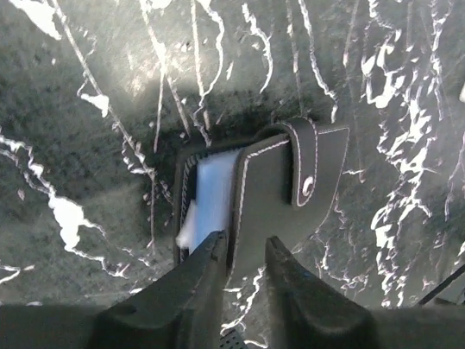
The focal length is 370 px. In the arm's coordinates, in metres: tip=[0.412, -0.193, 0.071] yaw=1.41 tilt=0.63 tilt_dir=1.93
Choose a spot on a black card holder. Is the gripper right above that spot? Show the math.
Black card holder: pixel (279, 192)
Going straight down, the gripper lands at: (221, 215)
Error right in the image ~ 0.030 m
Error up in the image ~ 0.002 m
Image right, in the arm's axes = (cos(yaw), sin(yaw)) = (cos(1.41), sin(1.41)) = (0.160, 0.987)
Image up, in the arm's axes = (-sin(yaw), cos(yaw)) = (-0.987, 0.160)
Move = error right * image right + error up * image up = 0.030 * (0.160, 0.987) + 0.002 * (-0.987, 0.160) = (0.003, 0.030) m
New position = tip + move = (0.412, -0.193) + (0.003, 0.030) = (0.415, -0.163) m
Distance to move = sqrt(0.003**2 + 0.030**2) = 0.030 m
Lined up (within 0.02 m)? 0.030 >= 0.02, so no
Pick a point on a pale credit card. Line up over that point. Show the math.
Pale credit card: pixel (214, 187)
Going straight down, the gripper lands at: (221, 215)
Error right in the image ~ -0.001 m
Error up in the image ~ 0.013 m
Image right, in the arm's axes = (cos(yaw), sin(yaw)) = (cos(1.41), sin(1.41)) = (0.160, 0.987)
Image up, in the arm's axes = (-sin(yaw), cos(yaw)) = (-0.987, 0.160)
Move = error right * image right + error up * image up = -0.001 * (0.160, 0.987) + 0.013 * (-0.987, 0.160) = (-0.013, 0.001) m
New position = tip + move = (0.412, -0.193) + (-0.013, 0.001) = (0.399, -0.192) m
Distance to move = sqrt((-0.013)**2 + 0.001**2) = 0.013 m
Lined up already (within 0.02 m)? 0.013 < 0.02, so yes
